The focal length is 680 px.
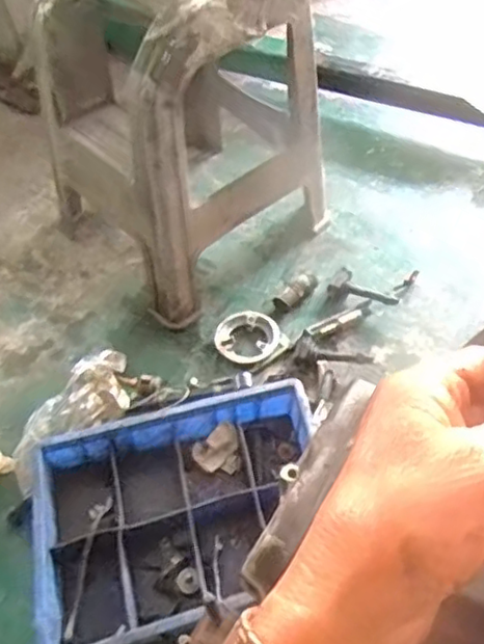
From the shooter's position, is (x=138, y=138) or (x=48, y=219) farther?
(x=48, y=219)

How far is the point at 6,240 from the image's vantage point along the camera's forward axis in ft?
4.999

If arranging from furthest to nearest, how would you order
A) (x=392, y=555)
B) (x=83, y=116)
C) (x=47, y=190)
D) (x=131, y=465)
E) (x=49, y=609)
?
(x=47, y=190), (x=83, y=116), (x=131, y=465), (x=49, y=609), (x=392, y=555)

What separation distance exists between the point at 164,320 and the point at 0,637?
1.883 ft

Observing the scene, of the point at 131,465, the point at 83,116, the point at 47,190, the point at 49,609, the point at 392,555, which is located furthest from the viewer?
the point at 47,190

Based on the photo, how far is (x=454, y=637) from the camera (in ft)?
1.513

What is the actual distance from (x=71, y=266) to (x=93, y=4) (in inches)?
21.11

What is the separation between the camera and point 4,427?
1240mm

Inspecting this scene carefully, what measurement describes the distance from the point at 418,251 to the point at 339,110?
0.518 meters

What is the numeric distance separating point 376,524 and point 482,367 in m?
0.087

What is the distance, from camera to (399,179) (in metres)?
1.541

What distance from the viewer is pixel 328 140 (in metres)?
1.607

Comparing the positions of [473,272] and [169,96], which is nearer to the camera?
[169,96]

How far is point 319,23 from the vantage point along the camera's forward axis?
1.931 meters

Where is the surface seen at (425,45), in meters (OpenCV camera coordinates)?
(0.591, -0.894, 2.078)

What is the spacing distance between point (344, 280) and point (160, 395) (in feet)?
1.390

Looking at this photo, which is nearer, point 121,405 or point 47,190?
point 121,405

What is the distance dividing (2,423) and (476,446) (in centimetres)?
114.0

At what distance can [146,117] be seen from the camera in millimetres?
1027

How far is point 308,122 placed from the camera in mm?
1263

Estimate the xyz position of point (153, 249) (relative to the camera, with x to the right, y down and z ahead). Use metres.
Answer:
(-0.165, -0.136, 1.267)

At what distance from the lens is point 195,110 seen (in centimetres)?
158.7

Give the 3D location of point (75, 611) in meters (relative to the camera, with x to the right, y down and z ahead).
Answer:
(-0.228, 0.396, 0.992)
